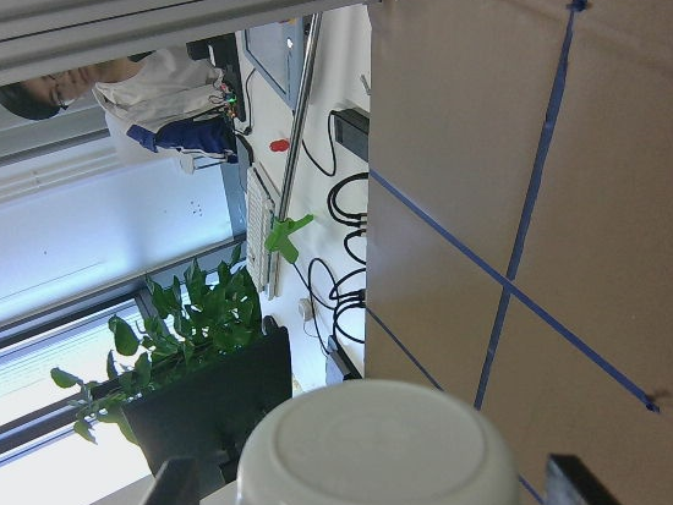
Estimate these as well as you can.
Query: Based on this photo, what's the distance between the surface at 619,454 and the surface at 620,102?
Result: It comes to 30.6 cm.
Query: Can you measure the surface at 640,165 to the surface at 452,278?
Result: That's roughly 27.0 cm.
Query: I want to know how far the surface at 668,429 is from the camera.
Result: It's about 44.0 cm away.
Query: How far is the surface at 452,278 from where the picture was taken?
Result: 62.6 cm or so.
Query: Let me check the distance from the surface at 668,429 to the surface at 306,373.
Result: ~117.6 cm
Query: Which is nearer to the camera, would you say: the surface at 620,102 or the surface at 306,373?
Result: The surface at 620,102, I think.
